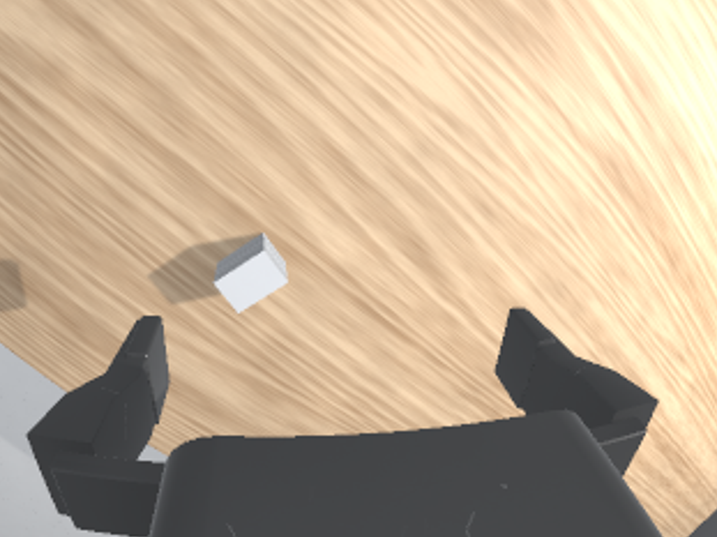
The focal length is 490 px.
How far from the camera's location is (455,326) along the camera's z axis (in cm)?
32.9

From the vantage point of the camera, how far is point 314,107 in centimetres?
25.4

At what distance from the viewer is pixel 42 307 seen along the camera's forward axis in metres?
0.27

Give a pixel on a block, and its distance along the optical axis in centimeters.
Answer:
[250, 273], 25.4 centimeters

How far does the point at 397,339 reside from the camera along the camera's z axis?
1.062 feet

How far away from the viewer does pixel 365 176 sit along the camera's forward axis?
0.28 m

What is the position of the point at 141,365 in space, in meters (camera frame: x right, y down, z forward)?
(-0.054, 0.026, 0.114)

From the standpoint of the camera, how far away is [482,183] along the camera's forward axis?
0.29 meters

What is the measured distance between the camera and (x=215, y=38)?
228mm

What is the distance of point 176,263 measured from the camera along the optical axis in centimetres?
27.4

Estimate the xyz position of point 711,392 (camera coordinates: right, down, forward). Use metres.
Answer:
(0.399, 0.152, 0.449)
